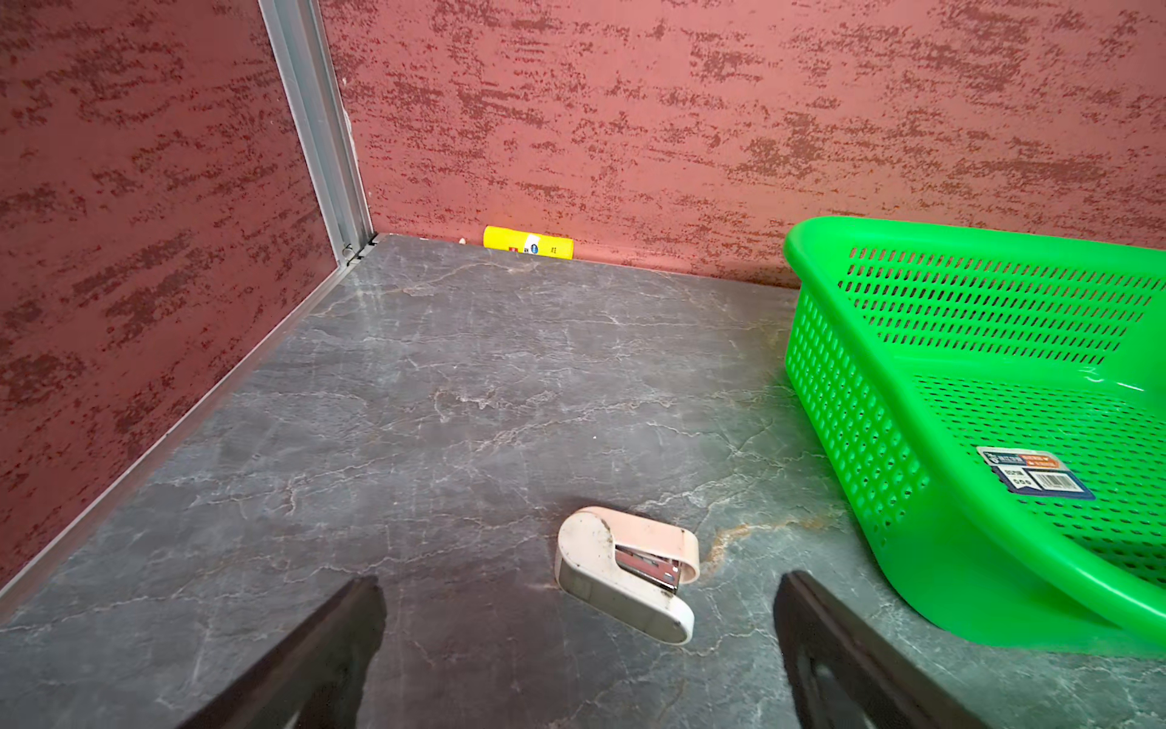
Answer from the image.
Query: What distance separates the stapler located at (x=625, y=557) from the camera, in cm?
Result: That's 19 centimeters.
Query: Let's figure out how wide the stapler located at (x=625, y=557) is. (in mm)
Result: About 56 millimeters across.
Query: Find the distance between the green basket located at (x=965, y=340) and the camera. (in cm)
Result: Depth: 33 centimeters.
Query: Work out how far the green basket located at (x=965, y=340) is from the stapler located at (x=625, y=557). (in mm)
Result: Roughly 340 millimeters.
